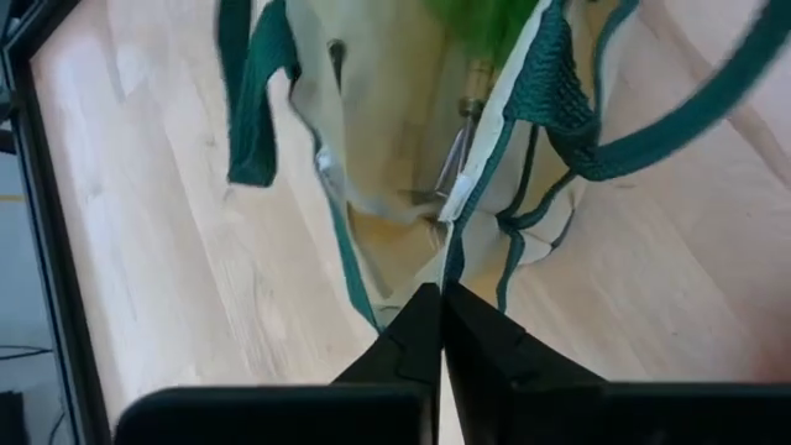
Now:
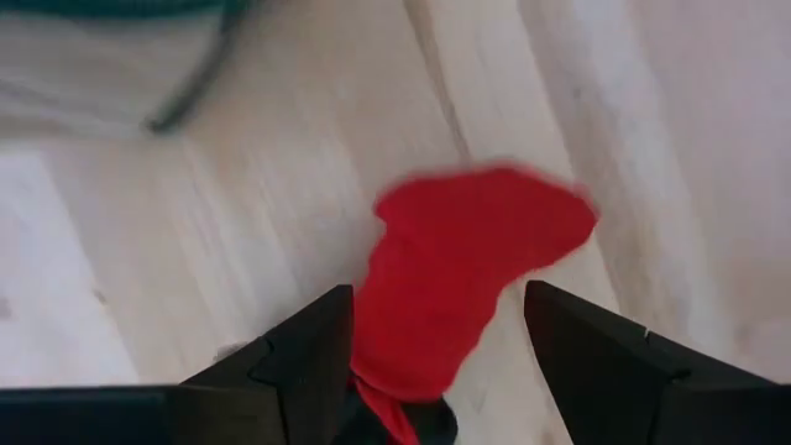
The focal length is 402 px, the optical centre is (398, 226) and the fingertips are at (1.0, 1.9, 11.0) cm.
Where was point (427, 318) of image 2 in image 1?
out of view
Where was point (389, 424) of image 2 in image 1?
out of view
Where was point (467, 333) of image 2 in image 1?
out of view
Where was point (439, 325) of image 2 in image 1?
out of view
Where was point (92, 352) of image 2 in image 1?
out of view
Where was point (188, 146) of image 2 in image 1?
[556, 269]
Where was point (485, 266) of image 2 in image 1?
out of view
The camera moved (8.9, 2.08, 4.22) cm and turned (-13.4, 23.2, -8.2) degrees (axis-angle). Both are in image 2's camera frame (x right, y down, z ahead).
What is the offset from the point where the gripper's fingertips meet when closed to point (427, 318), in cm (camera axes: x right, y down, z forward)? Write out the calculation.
Same point in image 1: out of view, so can't triangulate
Depth ≈ 14.0 cm
Right of the camera = (x - centre x) * depth / focal length = (427 - 398) * 14.0 / 402 = 1.0 cm
Down from the camera = (y - centre y) * depth / focal length = (318 - 226) * 14.0 / 402 = 3.2 cm
From the fingertips = (right, down, depth) - fingertips = (1.0, 3.2, 14.0) - (1.0, 1.9, 11.0) = (0.0, 1.3, 3.0) cm
Is that point where the fingertips would close? no
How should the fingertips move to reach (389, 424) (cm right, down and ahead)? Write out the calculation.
Same point in image 1: out of view, so can't triangulate
Depth ≈ 13.9 cm
Right of the camera = (x - centre x) * depth / focal length = (389 - 398) * 13.9 / 402 = -0.3 cm
Down from the camera = (y - centre y) * depth / focal length = (424 - 226) * 13.9 / 402 = 6.8 cm
From the fingertips = (right, down, depth) - fingertips = (-0.3, 6.8, 13.9) - (1.0, 1.9, 11.0) = (-1.3, 4.9, 2.9) cm
Is that point where the fingertips would close? no
